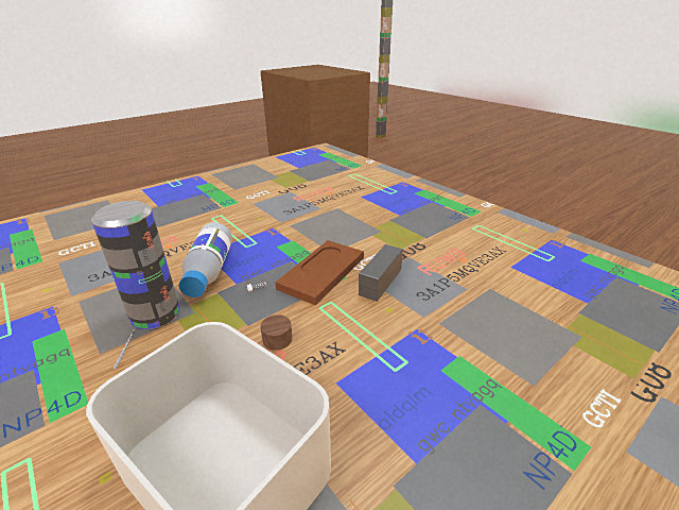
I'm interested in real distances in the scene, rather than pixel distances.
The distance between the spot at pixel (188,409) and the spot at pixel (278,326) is 111mm.
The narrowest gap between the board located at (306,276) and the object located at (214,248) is 73mm.
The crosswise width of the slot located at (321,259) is 30mm.
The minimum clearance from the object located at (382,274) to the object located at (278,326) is 100mm.
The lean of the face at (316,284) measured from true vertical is 90 deg.
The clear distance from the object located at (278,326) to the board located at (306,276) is 51mm.
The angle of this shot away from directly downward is 58 deg.
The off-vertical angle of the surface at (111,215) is 90 deg.
